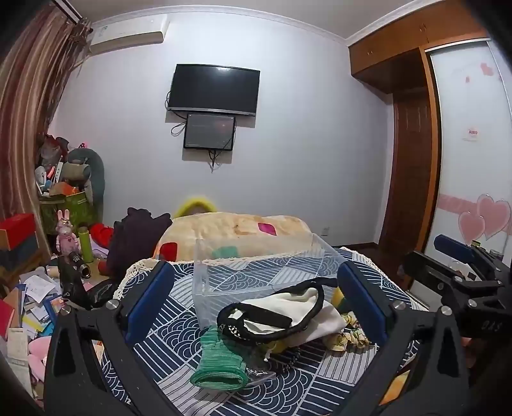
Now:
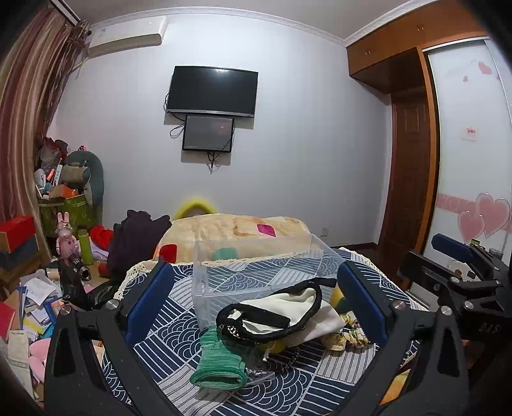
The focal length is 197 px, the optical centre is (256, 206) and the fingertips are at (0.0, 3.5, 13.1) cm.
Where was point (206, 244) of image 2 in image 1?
[207, 243]
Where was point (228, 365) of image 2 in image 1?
[228, 366]
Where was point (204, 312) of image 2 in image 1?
[204, 312]
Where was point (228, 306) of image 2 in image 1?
[229, 306]
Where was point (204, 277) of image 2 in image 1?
[204, 276]
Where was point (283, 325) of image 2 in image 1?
[284, 326]
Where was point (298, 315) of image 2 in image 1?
[300, 315]
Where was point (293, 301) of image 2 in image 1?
[294, 301]
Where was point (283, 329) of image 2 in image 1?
[285, 329]
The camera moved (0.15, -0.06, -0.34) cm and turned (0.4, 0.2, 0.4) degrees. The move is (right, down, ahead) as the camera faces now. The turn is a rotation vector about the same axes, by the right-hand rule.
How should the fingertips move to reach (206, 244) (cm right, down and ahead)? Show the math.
Same point in image 1: (207, 243)
Lens distortion: small
Corrected for the turn = (207, 243) rotated by (-0.4, -0.2, -0.4) degrees = (206, 245)
Shift in y = 245 − 244 = 1 px, too small to triangulate
Depth ≈ 37.6 cm
Right of the camera ≈ -9.8 cm
Down from the camera ≈ 7.5 cm
Offset = (right, down, depth) − fingertips = (-9.8, 7.5, 37.6) − (0.0, 3.5, 13.1) = (-9.8, 4.0, 24.5) cm
Is that point where the fingertips would close? no
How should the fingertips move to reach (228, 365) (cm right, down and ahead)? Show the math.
Same point in image 1: (228, 366)
Lens distortion: too large to triangulate
Depth ≈ 14.7 cm
Right of the camera ≈ -2.8 cm
Down from the camera ≈ 15.8 cm
Offset = (right, down, depth) − fingertips = (-2.8, 15.8, 14.7) − (0.0, 3.5, 13.1) = (-2.8, 12.3, 1.6) cm
Is that point where the fingertips would close? no
